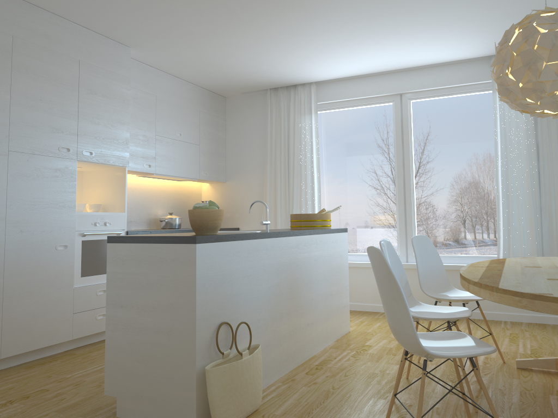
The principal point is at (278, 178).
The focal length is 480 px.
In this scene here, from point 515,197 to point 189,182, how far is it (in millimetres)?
3849

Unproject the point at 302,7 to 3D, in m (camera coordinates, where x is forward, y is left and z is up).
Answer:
(3.81, -0.18, 1.35)

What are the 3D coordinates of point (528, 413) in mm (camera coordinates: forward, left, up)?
(2521, -1303, -1228)

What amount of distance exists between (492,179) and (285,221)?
237 cm

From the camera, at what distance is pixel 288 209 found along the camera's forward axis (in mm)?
5874

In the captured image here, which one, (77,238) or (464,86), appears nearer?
(77,238)

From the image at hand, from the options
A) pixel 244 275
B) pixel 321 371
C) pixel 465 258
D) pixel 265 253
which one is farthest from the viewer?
pixel 465 258

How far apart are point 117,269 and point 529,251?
12.7ft

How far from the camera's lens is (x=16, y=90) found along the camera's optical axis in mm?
3531

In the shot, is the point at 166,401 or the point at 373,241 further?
the point at 373,241

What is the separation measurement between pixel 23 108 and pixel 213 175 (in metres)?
2.81

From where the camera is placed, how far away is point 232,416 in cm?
237

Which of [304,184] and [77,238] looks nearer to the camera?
[77,238]

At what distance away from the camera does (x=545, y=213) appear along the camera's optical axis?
467 cm

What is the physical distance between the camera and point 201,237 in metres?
2.45

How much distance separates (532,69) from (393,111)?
2.99 metres

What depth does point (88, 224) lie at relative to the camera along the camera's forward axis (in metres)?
4.08

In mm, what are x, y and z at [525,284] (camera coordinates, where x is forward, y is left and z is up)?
(2100, -1074, -464)

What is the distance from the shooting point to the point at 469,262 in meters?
5.06

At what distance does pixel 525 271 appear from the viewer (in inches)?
103

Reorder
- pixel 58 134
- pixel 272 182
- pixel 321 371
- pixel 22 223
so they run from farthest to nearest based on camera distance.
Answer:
pixel 272 182 > pixel 58 134 > pixel 22 223 > pixel 321 371

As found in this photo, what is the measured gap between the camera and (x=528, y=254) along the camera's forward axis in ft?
15.3

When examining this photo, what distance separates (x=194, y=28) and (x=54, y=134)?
1464mm
